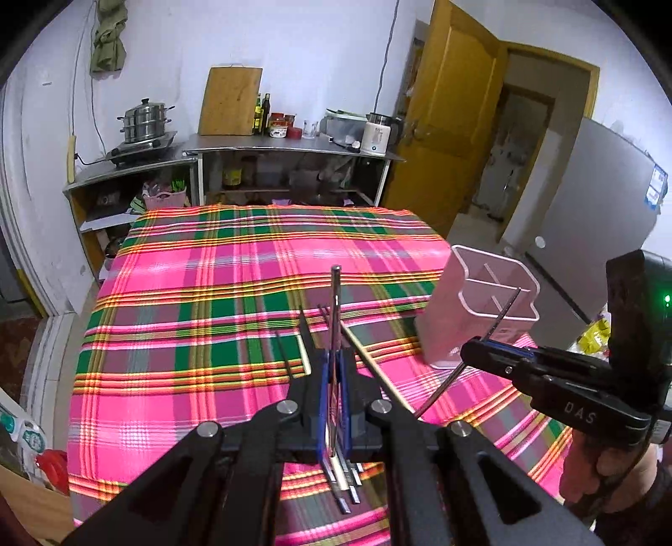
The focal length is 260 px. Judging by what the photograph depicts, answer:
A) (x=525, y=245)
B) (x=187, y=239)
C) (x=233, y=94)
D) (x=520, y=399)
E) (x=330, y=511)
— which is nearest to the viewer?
(x=330, y=511)

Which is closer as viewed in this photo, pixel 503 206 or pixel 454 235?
pixel 454 235

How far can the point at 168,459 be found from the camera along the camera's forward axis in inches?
1.92

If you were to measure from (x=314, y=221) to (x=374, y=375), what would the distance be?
0.380 metres

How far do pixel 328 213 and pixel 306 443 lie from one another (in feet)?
1.939

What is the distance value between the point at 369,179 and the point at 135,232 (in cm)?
142.7

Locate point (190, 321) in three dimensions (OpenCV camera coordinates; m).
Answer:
(-0.189, 0.043, 0.309)

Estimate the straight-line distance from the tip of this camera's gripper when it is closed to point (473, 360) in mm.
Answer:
103

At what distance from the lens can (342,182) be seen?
63.93 inches

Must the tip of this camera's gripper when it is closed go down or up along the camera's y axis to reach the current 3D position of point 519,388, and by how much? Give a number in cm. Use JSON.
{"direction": "down", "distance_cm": 2.4}

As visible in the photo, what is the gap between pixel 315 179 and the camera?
153.6 cm

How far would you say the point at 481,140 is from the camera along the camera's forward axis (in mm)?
1509

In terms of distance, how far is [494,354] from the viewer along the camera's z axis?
5.68 inches

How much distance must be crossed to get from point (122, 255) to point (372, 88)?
1.744 meters

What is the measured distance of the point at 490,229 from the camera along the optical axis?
294.3 centimetres

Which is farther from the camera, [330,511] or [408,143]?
[408,143]

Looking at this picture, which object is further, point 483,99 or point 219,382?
point 483,99

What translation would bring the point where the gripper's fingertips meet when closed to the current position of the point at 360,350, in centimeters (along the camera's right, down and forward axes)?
(3.8, 4.4, 19.5)

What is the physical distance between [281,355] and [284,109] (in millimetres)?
1532

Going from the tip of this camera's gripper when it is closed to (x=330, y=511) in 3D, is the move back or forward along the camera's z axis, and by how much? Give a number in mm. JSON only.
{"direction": "forward", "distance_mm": 46}

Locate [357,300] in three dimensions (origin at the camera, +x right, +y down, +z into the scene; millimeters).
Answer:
(40, 19, 395)

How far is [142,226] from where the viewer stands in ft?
1.480

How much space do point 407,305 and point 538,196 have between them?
283.6 cm

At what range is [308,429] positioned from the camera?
0.239 feet

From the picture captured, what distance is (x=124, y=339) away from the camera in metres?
0.258

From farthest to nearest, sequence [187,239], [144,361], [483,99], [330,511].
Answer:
[483,99] → [187,239] → [144,361] → [330,511]

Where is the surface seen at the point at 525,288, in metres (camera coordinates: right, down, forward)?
(0.292, 0.000, 0.310)
